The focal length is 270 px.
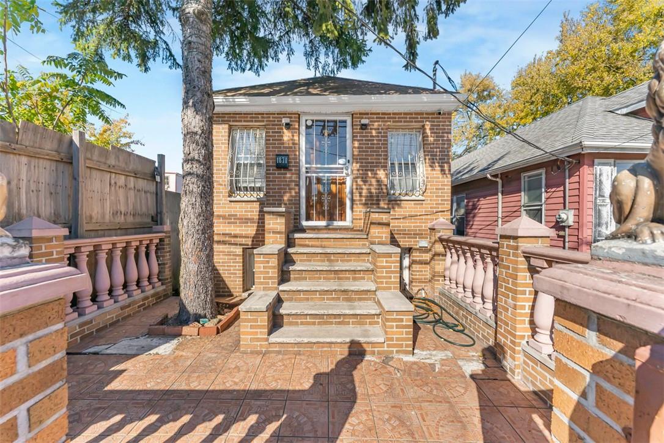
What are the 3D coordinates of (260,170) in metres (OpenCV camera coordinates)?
(-1.47, -1.05, 5.57)

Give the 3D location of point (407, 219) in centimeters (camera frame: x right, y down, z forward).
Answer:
(152, -4, 545)

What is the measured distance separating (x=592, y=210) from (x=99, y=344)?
908 cm

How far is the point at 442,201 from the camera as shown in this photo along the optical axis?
5477 millimetres

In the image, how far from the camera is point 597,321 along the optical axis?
0.94 metres

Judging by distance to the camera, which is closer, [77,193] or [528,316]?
[528,316]

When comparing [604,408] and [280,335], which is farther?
[280,335]

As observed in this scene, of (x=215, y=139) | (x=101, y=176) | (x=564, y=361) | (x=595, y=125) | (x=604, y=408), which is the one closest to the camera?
(x=604, y=408)

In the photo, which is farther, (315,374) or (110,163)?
(110,163)

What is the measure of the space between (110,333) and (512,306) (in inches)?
187

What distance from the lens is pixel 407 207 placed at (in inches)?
215

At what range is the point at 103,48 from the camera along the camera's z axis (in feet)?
18.9

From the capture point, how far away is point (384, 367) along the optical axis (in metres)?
2.79

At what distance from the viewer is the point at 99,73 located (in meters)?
6.22

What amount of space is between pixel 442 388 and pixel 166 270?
4882mm

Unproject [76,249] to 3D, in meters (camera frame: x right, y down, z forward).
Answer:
(-3.24, 0.36, 3.43)

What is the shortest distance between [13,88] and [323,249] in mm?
8753

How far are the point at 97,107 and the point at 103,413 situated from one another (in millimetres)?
8507

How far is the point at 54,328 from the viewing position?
1.07 meters

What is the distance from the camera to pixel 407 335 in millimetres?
3021

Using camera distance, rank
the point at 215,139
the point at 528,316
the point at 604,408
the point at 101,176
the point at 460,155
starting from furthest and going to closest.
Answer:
1. the point at 460,155
2. the point at 215,139
3. the point at 101,176
4. the point at 528,316
5. the point at 604,408

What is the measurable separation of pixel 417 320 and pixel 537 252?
2058 millimetres

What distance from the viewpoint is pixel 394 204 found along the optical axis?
549 cm
